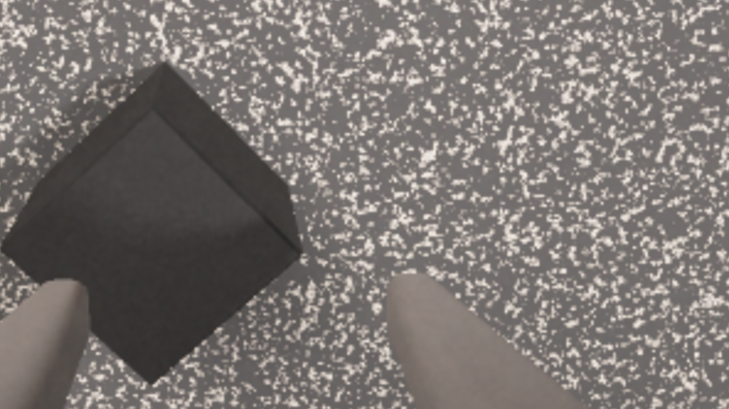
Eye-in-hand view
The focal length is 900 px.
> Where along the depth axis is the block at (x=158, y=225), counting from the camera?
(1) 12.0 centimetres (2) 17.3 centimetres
(2)
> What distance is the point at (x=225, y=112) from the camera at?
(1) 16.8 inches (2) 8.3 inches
(2)
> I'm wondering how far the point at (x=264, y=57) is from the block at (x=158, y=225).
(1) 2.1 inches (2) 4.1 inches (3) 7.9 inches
(1)
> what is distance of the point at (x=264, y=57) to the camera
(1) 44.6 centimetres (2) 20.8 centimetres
(2)
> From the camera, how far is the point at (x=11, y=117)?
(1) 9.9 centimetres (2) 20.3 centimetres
(2)
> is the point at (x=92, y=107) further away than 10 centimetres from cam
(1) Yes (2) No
(1)
